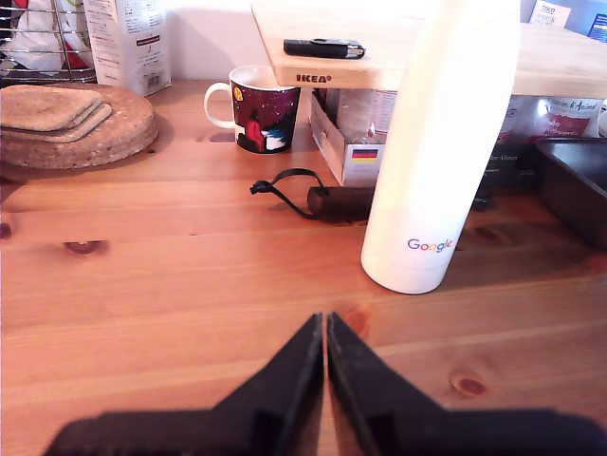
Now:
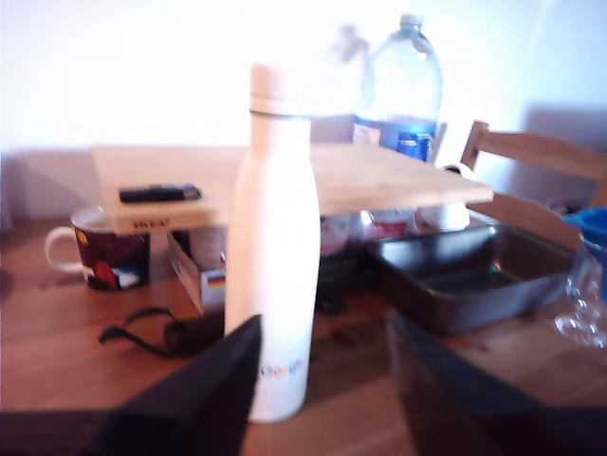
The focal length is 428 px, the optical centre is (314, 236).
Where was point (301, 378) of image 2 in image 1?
[444, 260]
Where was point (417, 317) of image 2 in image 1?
[581, 229]
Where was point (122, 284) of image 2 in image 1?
[269, 146]
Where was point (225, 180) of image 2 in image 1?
[387, 43]
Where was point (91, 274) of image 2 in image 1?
[242, 132]
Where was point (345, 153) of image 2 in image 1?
[527, 30]
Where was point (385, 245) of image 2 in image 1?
[557, 143]
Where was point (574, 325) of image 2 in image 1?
out of view
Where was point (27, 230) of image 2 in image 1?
[184, 87]
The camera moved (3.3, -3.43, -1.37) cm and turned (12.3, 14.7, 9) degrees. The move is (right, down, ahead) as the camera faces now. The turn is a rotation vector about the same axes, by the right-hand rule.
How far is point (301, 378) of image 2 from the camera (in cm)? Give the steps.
In image 1: (444, 260)
Lens distortion: small
Without the rotation = (444, 260) rotated by (-12.3, -14.7, -9) degrees = (342, 339)
Shift in x = 342 - 301 = 41 px
Pixels from centre = 342 - 314 = 28 px
Depth = (focal length * move right - pixels from centre * move ahead) / shift = (428 * 3.3 - 28 * (-1.37)) / 41 = (1412.4 - (-38.36)) / 41 = 1450.76 / 41 = 35.4 cm
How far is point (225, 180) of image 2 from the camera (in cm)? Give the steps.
In image 1: (387, 43)
Lens distortion: small
Without the rotation = (387, 43) rotated by (-12.3, -14.7, -9) degrees = (253, 146)
Shift in y = 146 - 180 = -34 px
Pixels from centre = 146 - 236 = -90 px
Depth = (focal length * move down - pixels from centre * move ahead) / shift = (428 * (-3.43) - (-90) * (-1.37)) / (-34) = (-1468.04 - 123.3) / (-34) = -1591.34 / (-34) = 46.8 cm
